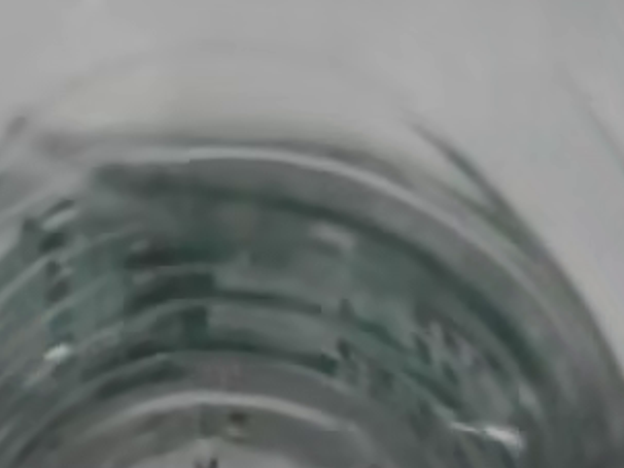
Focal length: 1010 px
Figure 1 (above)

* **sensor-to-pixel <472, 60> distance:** 11.7 in
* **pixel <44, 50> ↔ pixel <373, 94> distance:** 3.6 in
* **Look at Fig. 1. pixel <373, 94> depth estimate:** 11.1 in
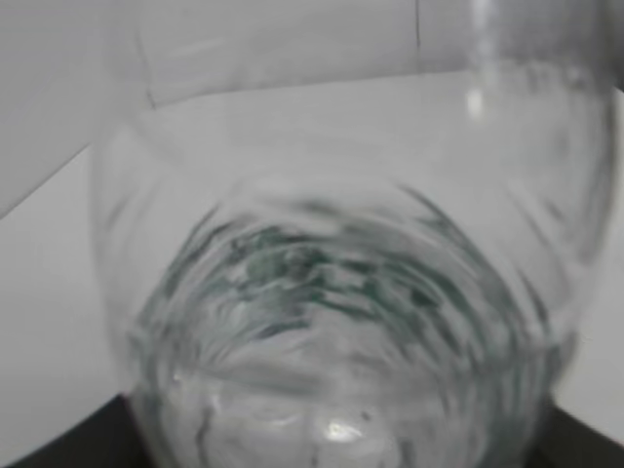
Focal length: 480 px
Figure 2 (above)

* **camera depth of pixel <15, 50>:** 17.2 in
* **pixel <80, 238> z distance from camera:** 15.4 in
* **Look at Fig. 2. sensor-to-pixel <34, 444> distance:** 9.3 in
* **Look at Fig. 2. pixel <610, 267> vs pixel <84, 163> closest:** Pixel <610, 267>
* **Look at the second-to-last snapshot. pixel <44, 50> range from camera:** 10.6 in
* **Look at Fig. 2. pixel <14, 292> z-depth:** 13.4 in
